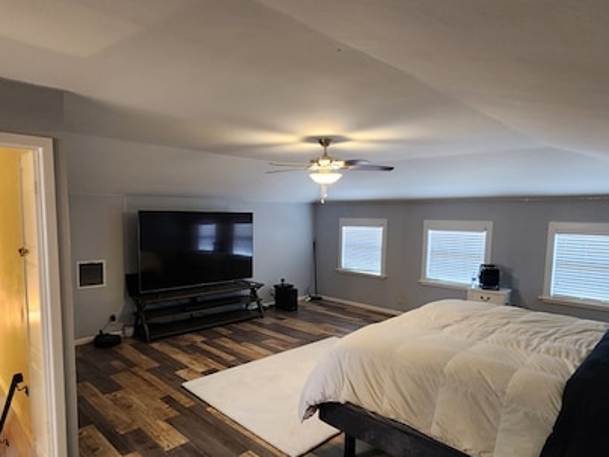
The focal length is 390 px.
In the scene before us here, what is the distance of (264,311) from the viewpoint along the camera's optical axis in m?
6.88

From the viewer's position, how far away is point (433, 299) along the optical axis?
629 cm

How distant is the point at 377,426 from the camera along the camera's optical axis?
2.41m

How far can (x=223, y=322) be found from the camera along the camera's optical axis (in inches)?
235

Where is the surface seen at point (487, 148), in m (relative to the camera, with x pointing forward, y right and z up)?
(4.00, 1.78, 0.76)

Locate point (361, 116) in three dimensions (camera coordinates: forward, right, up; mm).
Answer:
(2871, 391, 775)

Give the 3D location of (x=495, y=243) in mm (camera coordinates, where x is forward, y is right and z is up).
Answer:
(5774, 2726, -242)

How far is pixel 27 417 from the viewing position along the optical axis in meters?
3.07

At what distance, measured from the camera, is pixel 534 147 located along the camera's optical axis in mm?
3877

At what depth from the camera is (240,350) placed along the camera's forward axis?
4.87m

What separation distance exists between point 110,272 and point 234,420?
10.3ft

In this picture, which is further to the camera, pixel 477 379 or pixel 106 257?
pixel 106 257

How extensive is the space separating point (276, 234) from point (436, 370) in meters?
5.34

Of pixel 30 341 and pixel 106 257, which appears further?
pixel 106 257

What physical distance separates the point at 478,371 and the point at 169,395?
277 centimetres

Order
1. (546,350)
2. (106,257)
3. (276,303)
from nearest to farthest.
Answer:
(546,350)
(106,257)
(276,303)

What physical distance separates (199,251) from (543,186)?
15.3ft

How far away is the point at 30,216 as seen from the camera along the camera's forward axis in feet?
8.24

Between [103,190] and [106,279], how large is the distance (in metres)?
1.21

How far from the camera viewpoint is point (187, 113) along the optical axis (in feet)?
9.14

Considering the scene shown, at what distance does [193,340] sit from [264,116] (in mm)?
3587

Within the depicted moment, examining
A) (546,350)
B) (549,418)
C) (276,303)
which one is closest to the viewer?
(549,418)

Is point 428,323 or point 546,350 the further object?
point 428,323
